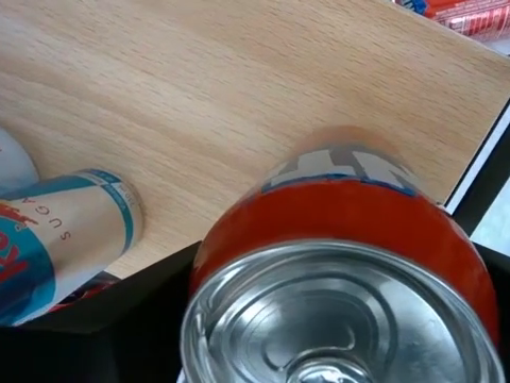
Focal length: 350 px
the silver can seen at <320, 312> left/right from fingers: Left 0.5 centimeters
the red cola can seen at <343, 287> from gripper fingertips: 4.0 centimeters
